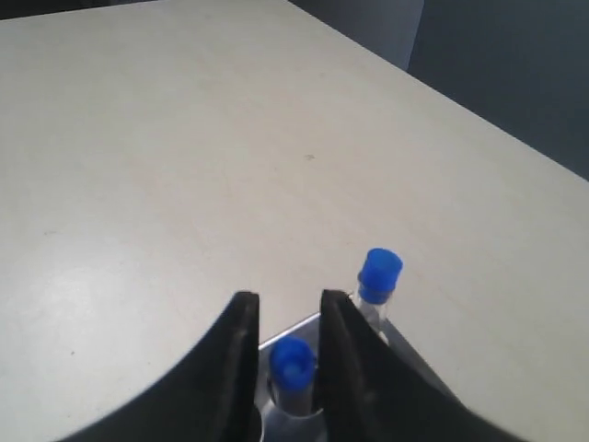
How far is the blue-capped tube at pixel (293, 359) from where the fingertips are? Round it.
1 cm.
